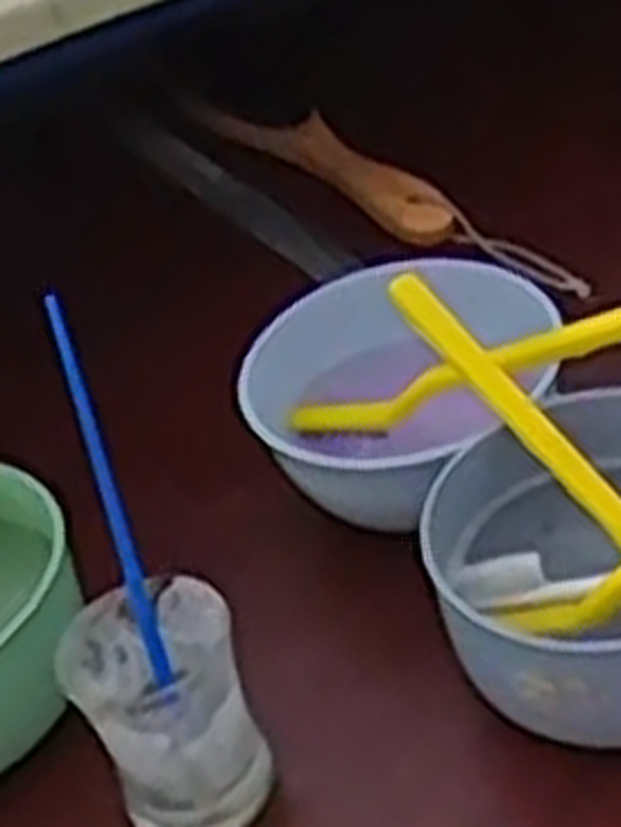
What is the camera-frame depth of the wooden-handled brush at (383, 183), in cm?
77.4
